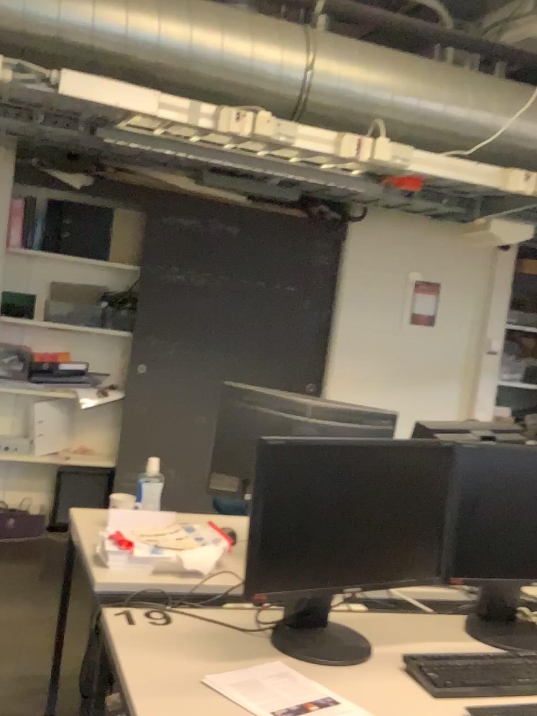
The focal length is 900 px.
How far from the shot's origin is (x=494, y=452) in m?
2.26

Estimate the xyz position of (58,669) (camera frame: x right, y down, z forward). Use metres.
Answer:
(-0.77, 1.15, 3.33)

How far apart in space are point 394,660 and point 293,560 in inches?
13.6

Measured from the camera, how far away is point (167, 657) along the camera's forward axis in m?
1.93

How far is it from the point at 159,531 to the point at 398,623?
2.65 feet

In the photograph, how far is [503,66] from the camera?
13.6ft

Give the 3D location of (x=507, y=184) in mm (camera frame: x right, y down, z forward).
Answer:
(1002, -731, 3753)

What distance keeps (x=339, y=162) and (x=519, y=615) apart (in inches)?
79.9

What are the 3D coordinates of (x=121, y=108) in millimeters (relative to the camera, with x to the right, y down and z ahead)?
(-515, -879, 3225)

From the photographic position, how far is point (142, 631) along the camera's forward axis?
2.07 meters

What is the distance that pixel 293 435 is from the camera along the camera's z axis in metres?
2.14

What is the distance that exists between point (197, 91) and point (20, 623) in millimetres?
2357

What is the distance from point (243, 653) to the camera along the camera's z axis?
199 cm

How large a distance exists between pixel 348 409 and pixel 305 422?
0.15 metres

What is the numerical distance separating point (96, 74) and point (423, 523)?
6.67 feet

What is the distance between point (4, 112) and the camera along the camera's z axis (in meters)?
3.56

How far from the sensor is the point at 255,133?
134 inches

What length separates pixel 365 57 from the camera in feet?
12.1
